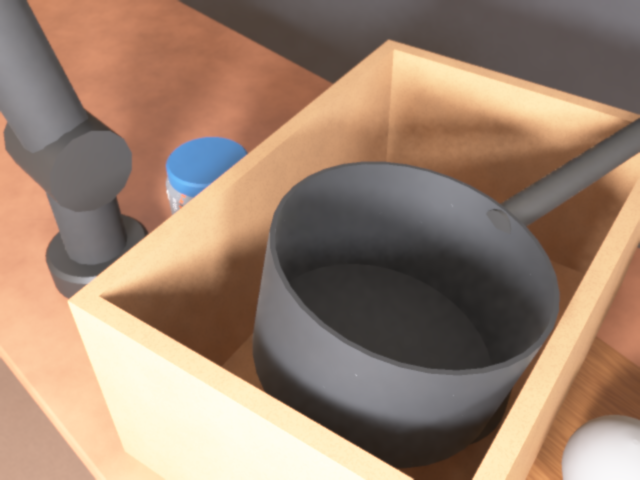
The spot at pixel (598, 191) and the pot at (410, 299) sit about 212 mm from each other.
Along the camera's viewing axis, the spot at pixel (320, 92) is 900 mm out.
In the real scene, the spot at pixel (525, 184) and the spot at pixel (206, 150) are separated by 285 mm, point to point.
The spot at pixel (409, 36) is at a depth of 1027 mm.
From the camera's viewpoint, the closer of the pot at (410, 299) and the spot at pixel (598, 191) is the pot at (410, 299).
